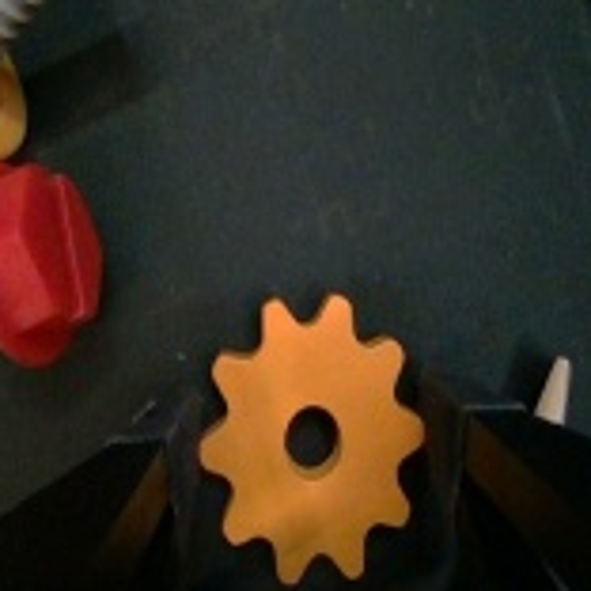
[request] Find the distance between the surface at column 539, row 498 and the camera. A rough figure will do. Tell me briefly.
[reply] Its depth is about 9 cm.
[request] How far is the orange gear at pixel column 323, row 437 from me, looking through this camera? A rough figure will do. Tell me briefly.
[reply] I'd say 14 cm.
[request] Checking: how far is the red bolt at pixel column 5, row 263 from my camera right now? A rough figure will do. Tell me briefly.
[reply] 11 cm from the camera.
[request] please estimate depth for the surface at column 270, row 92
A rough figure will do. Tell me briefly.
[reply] Roughly 14 cm from the viewpoint.
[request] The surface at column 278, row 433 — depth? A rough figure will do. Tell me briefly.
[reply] About 13 cm.
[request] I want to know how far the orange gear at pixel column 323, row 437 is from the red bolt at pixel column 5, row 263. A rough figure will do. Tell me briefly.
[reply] About 7 cm apart.
